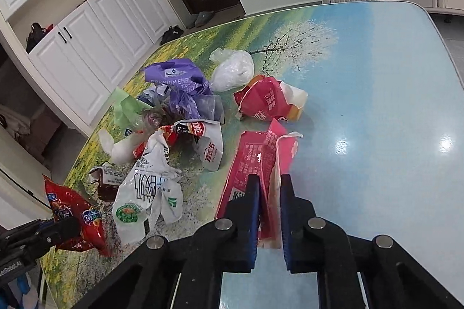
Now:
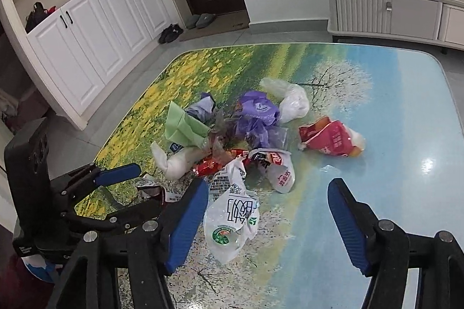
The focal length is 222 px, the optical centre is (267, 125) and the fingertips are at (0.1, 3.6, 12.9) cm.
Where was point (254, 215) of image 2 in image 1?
[172, 195]
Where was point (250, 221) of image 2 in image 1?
[169, 202]
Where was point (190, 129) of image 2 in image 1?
[133, 111]
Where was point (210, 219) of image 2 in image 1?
[120, 197]
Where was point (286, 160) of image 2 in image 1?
[214, 131]
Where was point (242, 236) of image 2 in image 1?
[152, 216]
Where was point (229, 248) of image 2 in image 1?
[134, 227]
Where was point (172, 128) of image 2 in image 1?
[118, 112]
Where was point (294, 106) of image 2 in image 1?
[231, 71]
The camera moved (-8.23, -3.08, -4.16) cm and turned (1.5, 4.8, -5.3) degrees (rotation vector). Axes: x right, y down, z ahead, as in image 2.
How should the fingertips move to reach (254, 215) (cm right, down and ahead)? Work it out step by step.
Same point in image 1: (172, 195)
Lens distortion: too large to triangulate
Depth by eye ~ 17.9 cm
Right of the camera ~ -1.2 cm
Down from the camera ~ 7.7 cm
From the fingertips = (right, down, depth) - fingertips = (-1.2, 7.7, 17.9) - (0.1, 3.6, 12.9) = (-1.3, 4.1, 5.0) cm
Is that point where the fingertips would close? no
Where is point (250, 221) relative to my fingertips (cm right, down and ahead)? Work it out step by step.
Same point in image 1: (169, 202)
Lens distortion: too large to triangulate
Depth by eye ~ 17.6 cm
Right of the camera ~ -1.5 cm
Down from the camera ~ 8.1 cm
From the fingertips = (right, down, depth) - fingertips = (-1.5, 8.1, 17.6) - (0.1, 3.6, 12.9) = (-1.6, 4.5, 4.7) cm
Is that point where the fingertips would close? no
